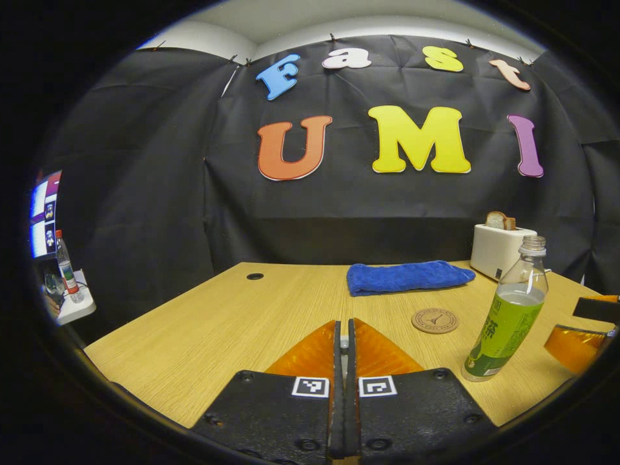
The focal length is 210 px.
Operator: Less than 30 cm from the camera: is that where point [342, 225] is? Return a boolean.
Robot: false
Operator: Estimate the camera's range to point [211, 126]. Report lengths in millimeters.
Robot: 814
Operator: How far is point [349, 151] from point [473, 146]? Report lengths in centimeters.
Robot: 44.1
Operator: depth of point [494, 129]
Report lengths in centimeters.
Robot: 41.4
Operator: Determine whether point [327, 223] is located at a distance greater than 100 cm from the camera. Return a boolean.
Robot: false
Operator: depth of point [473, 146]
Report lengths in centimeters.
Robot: 46.9
